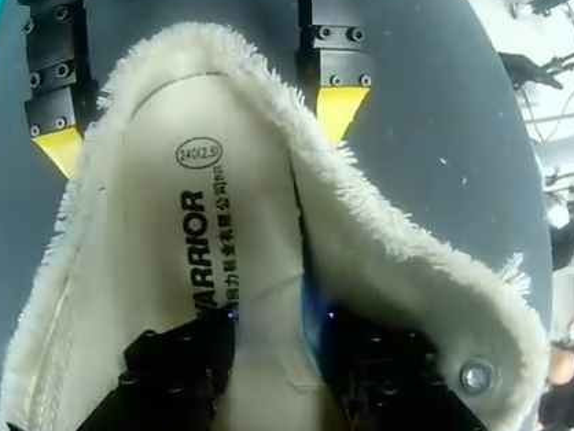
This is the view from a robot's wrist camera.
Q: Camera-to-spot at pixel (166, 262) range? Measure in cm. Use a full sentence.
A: Along the camera's viewing axis, the spot at pixel (166, 262) is 10.4 cm out.
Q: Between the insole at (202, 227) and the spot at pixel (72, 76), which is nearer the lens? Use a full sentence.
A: Of the spot at pixel (72, 76) and the insole at (202, 227), nearest the camera position is the spot at pixel (72, 76).
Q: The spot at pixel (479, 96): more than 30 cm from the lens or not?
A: nope
